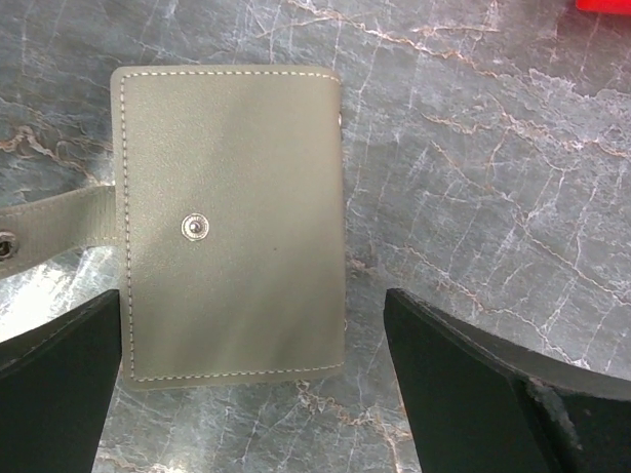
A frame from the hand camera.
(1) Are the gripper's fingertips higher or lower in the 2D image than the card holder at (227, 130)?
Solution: lower
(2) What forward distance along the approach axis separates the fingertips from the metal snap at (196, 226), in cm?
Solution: approximately 1.5 centimeters
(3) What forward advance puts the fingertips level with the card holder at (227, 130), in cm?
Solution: approximately 3.9 centimeters
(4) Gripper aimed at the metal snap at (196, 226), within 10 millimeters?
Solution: no
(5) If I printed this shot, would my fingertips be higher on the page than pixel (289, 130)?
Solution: no
